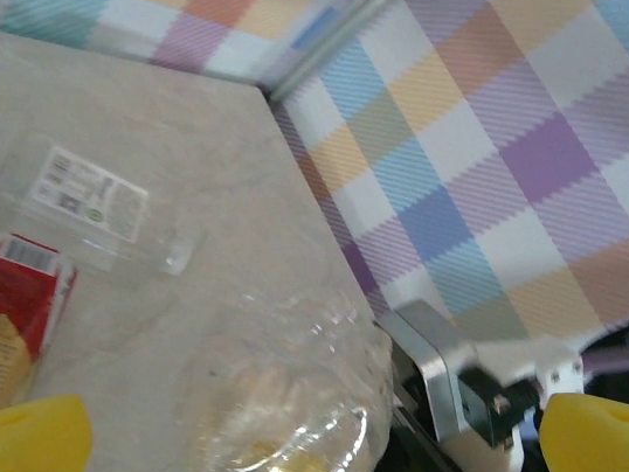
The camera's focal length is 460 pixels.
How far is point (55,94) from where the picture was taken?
The camera is 46cm from point (55,94).

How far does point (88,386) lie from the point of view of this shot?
It's 35cm away.

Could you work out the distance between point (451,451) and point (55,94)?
Roughly 48cm.

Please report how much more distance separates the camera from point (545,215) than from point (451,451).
About 41cm.

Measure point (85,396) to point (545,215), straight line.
That's roughly 56cm.

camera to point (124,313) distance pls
Estimated at 40cm.

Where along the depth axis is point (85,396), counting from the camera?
34cm.

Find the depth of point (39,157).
It's roughly 36cm from the lens.

